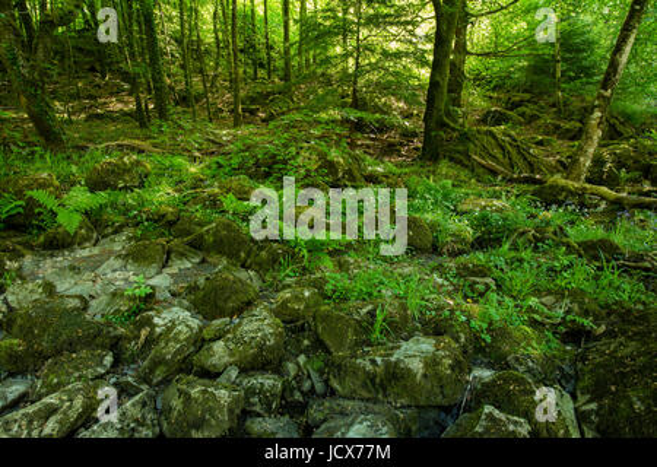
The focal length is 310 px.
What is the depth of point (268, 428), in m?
2.06
